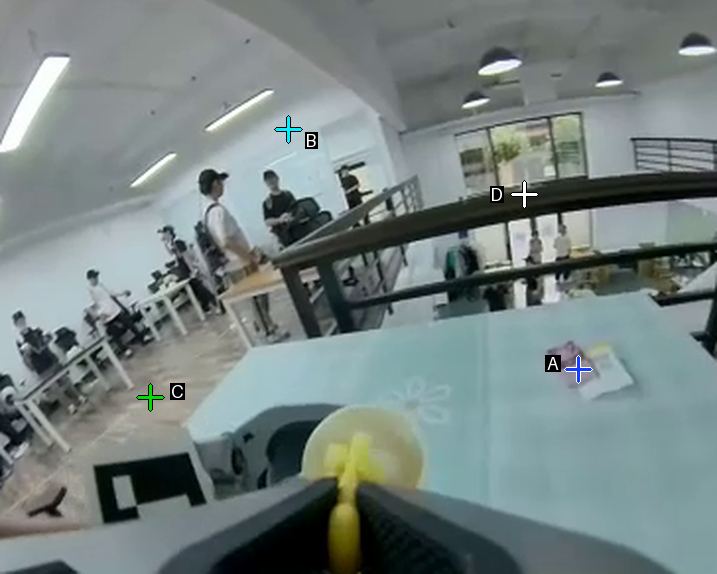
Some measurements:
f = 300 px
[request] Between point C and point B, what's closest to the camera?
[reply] Point C
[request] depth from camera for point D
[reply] 0.75 metres
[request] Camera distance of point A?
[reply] 0.44 metres
